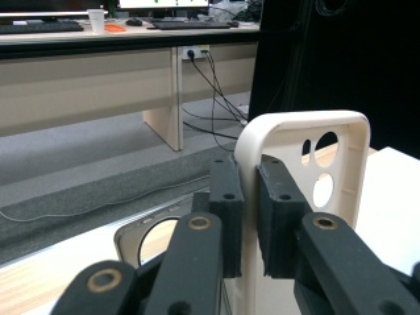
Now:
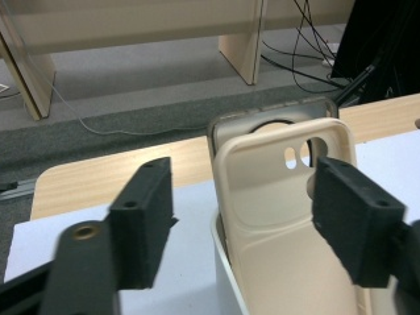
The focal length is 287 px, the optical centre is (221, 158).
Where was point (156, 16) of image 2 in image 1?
[77, 100]
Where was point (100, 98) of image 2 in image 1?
[21, 182]
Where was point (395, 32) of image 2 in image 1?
[289, 97]
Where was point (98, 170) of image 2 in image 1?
[28, 273]
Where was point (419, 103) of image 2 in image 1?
hidden
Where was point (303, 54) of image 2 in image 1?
[221, 118]
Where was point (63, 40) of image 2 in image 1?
out of view
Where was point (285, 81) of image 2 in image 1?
[208, 143]
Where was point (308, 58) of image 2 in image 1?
[227, 121]
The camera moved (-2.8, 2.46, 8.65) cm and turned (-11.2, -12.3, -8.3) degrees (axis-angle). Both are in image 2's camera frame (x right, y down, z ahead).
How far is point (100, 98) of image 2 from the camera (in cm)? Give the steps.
Same point in image 1: (21, 182)
Lens distortion: small
Without the rotation = (21, 182) rotated by (11.2, 12.3, 8.3) degrees = (103, 104)
Parallax in y = 104 - 98 = 6 px, too small to triangulate
Estimated depth: about 165.1 cm
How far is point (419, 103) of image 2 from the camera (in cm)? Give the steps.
Same point in image 1: hidden, so can't triangulate
Estimated depth: about 48.1 cm
